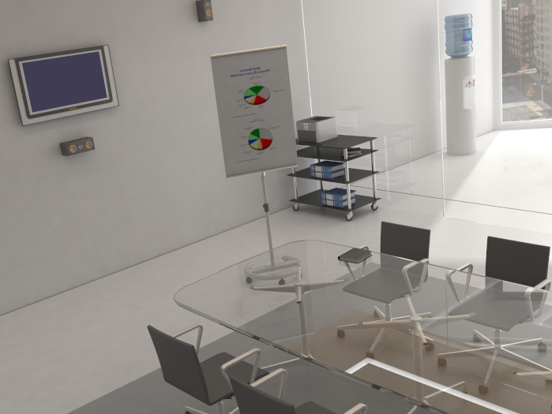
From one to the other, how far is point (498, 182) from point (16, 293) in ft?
15.9

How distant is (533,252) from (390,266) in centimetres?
89

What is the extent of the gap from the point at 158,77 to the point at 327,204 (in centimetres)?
242

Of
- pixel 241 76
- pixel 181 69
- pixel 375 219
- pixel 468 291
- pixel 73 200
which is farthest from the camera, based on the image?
pixel 375 219

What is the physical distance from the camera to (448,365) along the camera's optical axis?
10.9 ft

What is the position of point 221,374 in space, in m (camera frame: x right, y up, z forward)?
(-0.29, -0.90, 3.70)

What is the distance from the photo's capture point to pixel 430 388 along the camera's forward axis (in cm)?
315

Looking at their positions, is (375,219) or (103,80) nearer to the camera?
(103,80)

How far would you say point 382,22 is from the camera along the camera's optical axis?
7.66m

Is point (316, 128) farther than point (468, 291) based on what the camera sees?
Yes

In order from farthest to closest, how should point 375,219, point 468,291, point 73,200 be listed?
point 375,219 > point 73,200 > point 468,291

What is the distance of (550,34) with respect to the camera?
6.40m

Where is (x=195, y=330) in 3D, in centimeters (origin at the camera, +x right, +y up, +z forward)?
(-65, -101, 562)

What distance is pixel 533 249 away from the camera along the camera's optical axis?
14.8 ft

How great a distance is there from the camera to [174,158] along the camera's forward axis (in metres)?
7.47

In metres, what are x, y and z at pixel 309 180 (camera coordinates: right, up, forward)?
(0.43, 0.33, 8.95)

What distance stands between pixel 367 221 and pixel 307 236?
74 cm

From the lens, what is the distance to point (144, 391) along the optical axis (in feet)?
15.6

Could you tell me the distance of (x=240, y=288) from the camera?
450cm

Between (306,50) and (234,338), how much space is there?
4.36m

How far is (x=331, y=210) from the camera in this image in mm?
8419

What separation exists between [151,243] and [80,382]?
101 inches

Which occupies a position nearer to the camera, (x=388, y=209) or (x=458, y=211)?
(x=458, y=211)
